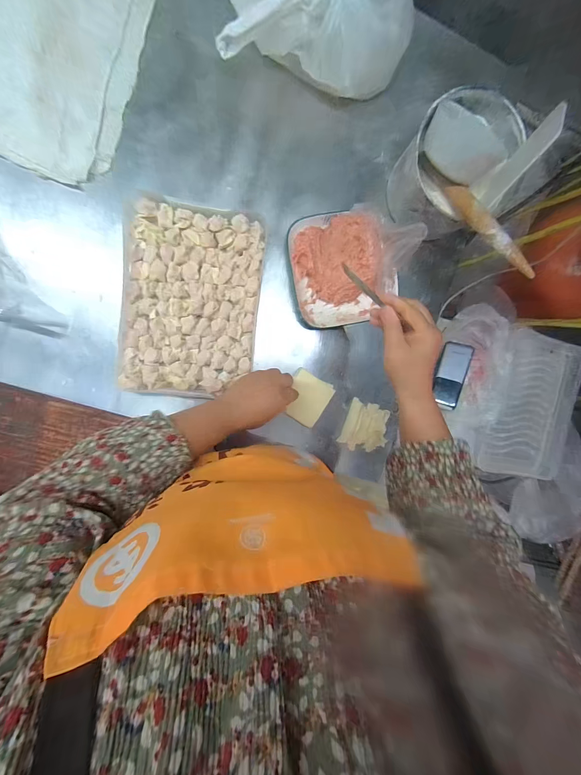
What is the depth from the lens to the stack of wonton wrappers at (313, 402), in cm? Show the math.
Edges: (318, 378), (292, 419)
True span across the view ≈ 8.6 cm
Apparent span = √((318 - 292)² + (419 - 378)²) = 49 px
Focal length ≈ 300 px
Distance from the camera = focal length × true span / apparent span = 300 × 8.6 / 49 = 52.7 cm
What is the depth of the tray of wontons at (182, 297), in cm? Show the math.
Edges: (191, 205), (191, 396)
True span across the view ≈ 31.1 cm
Apparent span = 396 - 205 = 191 px
Distance from the camera = focal length × true span / apparent span = 300 × 31.1 / 191 = 48.8 cm
